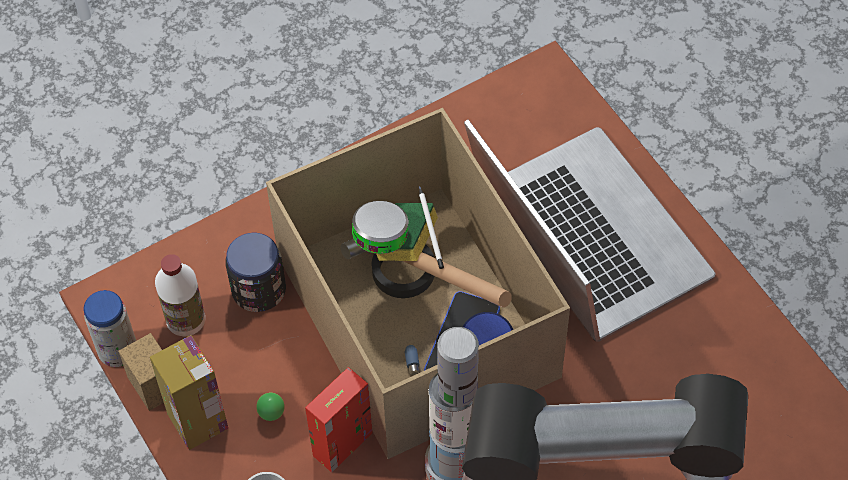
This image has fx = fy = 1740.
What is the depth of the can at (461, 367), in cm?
223.1
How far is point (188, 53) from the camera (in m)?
3.972
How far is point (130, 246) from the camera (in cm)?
370.2
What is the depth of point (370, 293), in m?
2.765
